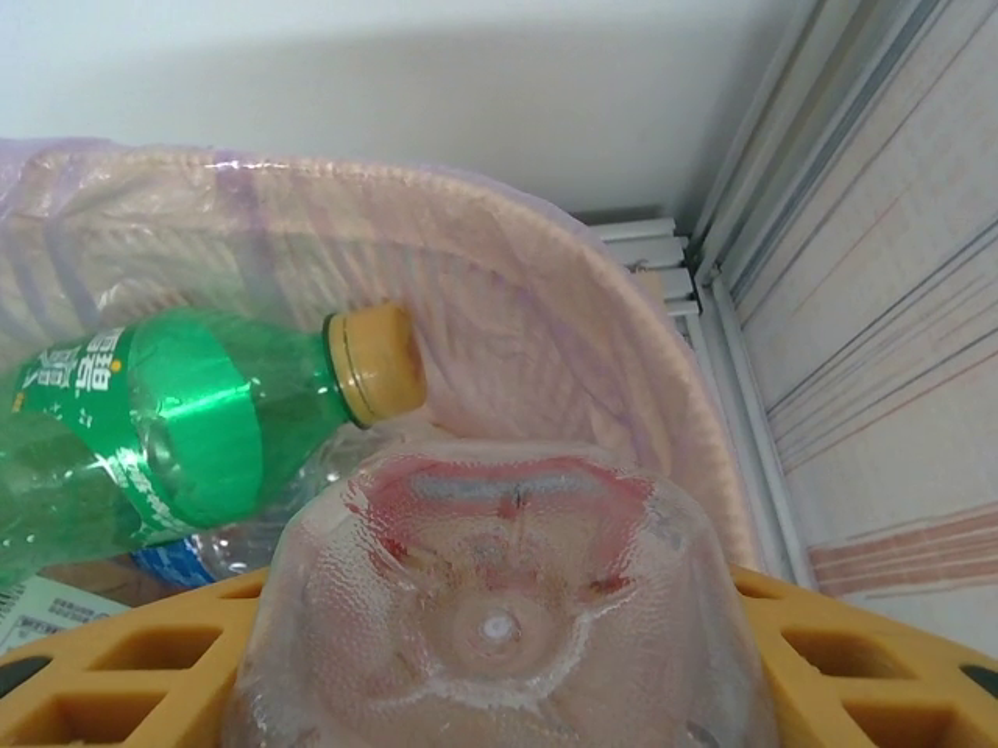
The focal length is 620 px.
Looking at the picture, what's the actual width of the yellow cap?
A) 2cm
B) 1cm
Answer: A
